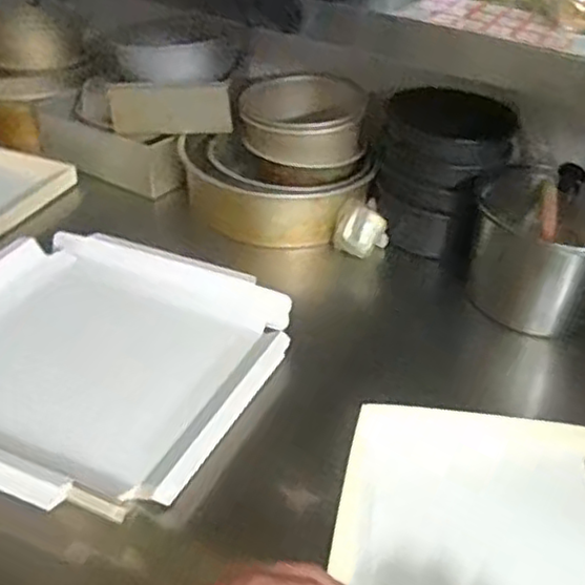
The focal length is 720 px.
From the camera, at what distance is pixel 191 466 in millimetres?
599

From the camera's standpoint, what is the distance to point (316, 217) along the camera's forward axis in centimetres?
88.6

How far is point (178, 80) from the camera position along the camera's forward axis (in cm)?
95.6

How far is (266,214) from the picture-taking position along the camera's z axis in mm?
886

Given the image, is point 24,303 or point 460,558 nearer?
point 460,558

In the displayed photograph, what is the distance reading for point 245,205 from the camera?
34.63 inches

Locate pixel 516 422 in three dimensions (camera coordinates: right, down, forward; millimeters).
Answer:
(205, 120, 642)

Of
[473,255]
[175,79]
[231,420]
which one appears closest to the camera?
[231,420]

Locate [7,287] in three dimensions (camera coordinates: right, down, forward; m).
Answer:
(-0.294, -0.005, 0.769)

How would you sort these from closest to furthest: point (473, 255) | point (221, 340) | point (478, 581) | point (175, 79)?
point (478, 581) < point (221, 340) < point (473, 255) < point (175, 79)

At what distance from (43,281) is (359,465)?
0.41 metres

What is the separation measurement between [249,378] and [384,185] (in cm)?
36.0

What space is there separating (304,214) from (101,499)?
44.8cm

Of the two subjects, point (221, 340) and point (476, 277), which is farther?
point (476, 277)

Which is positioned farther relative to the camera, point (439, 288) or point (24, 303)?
point (439, 288)

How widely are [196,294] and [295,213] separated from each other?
180 mm

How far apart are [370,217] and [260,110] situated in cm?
25.0

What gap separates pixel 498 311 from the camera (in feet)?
2.74

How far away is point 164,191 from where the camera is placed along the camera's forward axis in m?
0.97

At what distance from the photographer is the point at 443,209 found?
891mm

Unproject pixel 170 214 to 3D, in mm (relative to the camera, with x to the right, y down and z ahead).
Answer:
(-164, -105, 990)

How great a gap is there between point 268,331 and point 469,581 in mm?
316

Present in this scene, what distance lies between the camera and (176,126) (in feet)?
3.23
